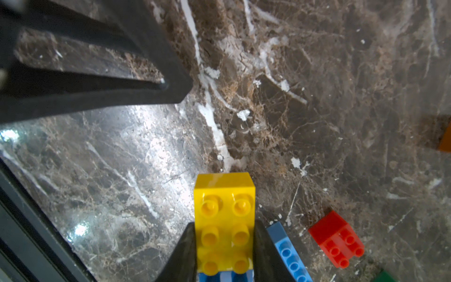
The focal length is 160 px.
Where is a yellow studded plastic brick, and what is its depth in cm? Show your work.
Location: (224, 192)
Endpoints: (195, 225), (254, 223)
Apparent size = sqrt((254 - 195)**2 + (225 - 223)**2) = 59 px
Real size ~ 3.1 cm
Depth = focal length * real size / apparent size = 160 * 3.1 / 59 = 8.4 cm
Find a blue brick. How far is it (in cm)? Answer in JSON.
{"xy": [295, 265], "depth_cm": 14.0}
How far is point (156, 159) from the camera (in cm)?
13.3
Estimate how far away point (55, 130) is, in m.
0.124
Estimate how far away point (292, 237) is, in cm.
15.9
